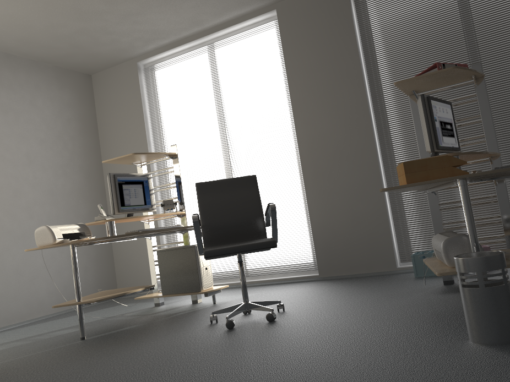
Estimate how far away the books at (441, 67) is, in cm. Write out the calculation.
Opposite edges: (415, 75), (468, 66)
Actual size ≈ 38.1 cm
Size in the image = √((468 − 415)² + (75 − 66)²) = 54 px
Focal length ≈ 490 px
Depth = focal length × actual size ÷ size in the image = 490 × 38.1 ÷ 54 = 345.7 cm
